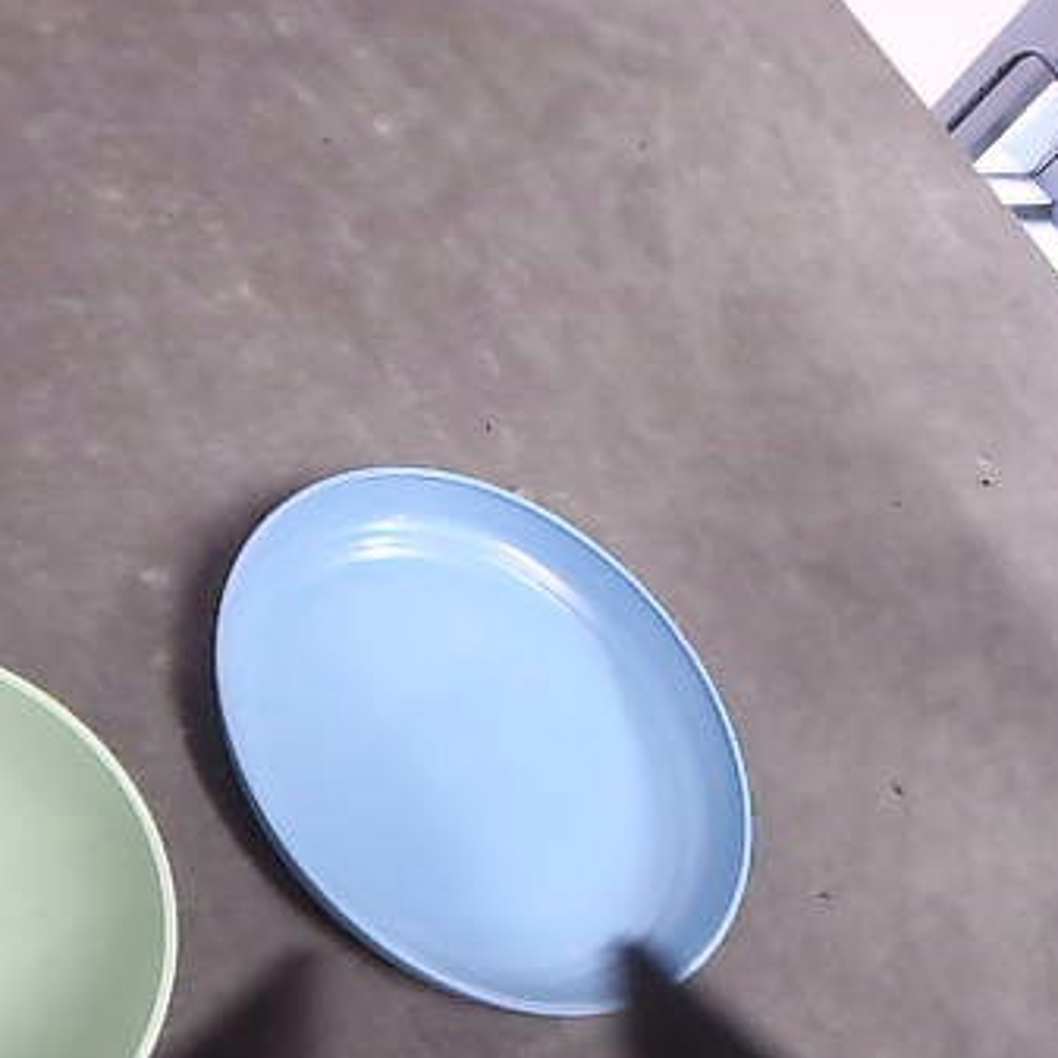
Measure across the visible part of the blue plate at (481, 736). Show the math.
Physical size ≈ 17.9 cm
Edges: (311, 488), (618, 947)
Apparent size = √((618 - 311)² + (947 - 488)²) = 552 px
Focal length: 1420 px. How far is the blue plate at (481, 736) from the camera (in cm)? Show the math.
Distance = focal length · physical size / apparent size = 1420 · 17.9 / 552 = 46.0 cm
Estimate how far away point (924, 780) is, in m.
0.60
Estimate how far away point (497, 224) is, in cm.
66.7
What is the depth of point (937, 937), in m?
0.55
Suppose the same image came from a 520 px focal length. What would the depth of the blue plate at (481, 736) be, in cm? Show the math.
Distance = focal length · physical size / apparent size = 520 · 17.9 / 552 = 16.9 cm
